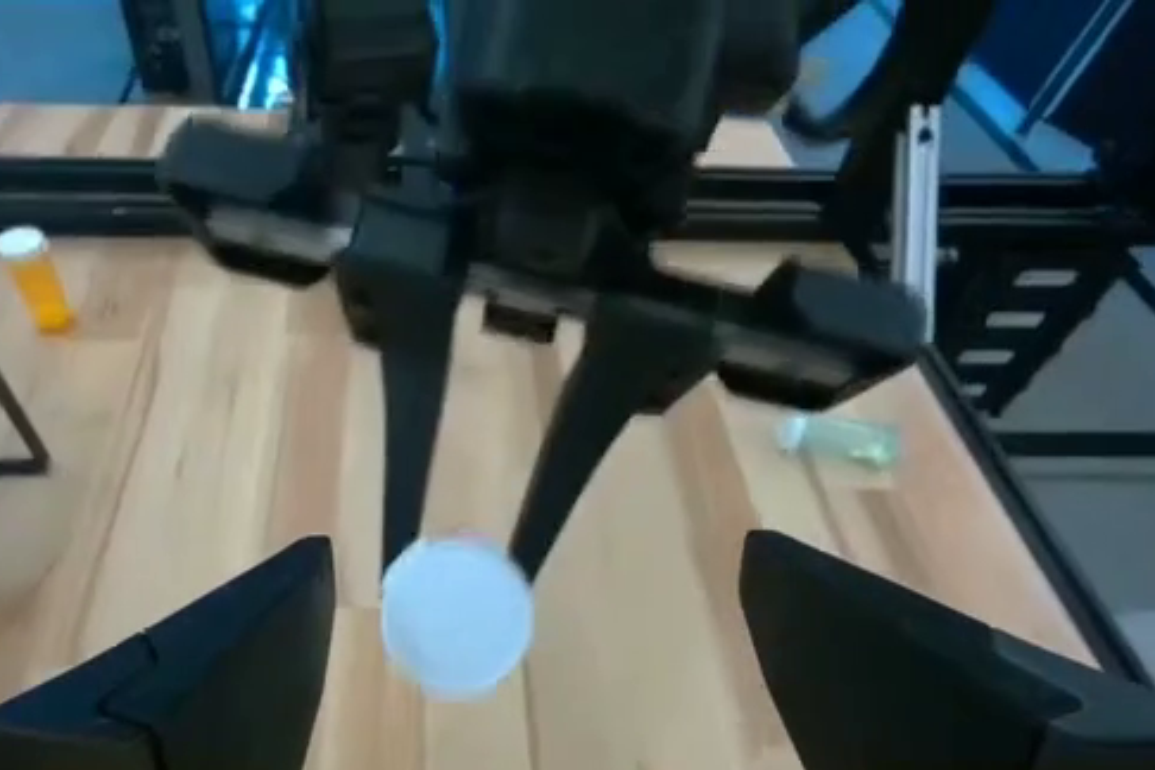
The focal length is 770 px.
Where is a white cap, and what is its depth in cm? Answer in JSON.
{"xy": [455, 614], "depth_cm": 13.2}
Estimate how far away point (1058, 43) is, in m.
2.457
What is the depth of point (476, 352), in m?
0.483
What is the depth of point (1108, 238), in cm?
58.4
